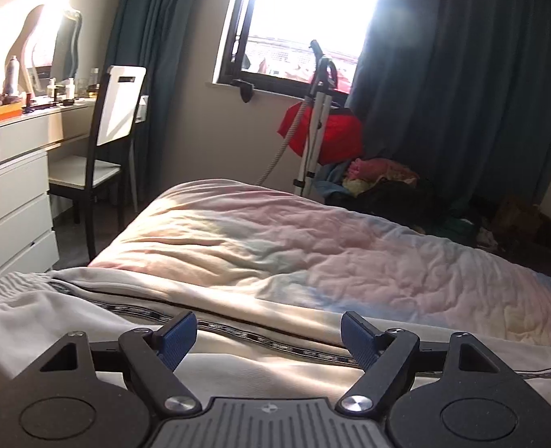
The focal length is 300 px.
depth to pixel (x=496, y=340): 1.4 feet
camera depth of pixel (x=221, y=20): 4.9 feet
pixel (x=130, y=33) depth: 4.7 feet
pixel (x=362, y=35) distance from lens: 4.9 feet
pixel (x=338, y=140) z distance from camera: 4.5 feet
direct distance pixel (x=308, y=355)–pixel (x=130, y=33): 6.5 feet
